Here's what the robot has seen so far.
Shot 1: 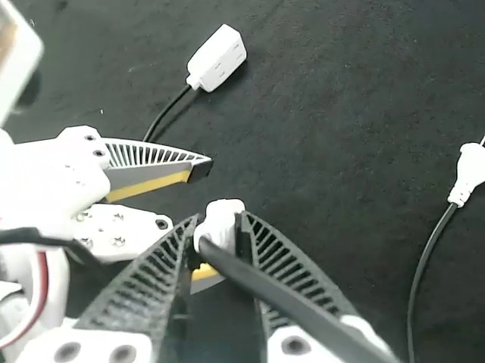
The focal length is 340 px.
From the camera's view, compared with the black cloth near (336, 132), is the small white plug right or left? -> Left.
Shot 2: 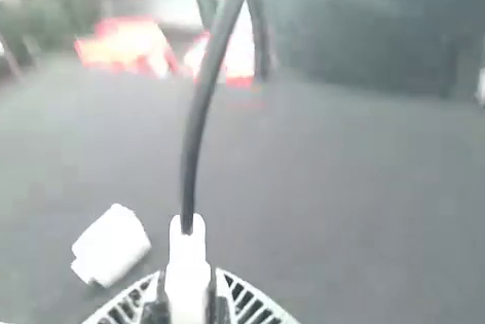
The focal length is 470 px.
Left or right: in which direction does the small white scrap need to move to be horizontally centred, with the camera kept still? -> Right.
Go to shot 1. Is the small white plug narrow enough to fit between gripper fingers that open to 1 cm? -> No.
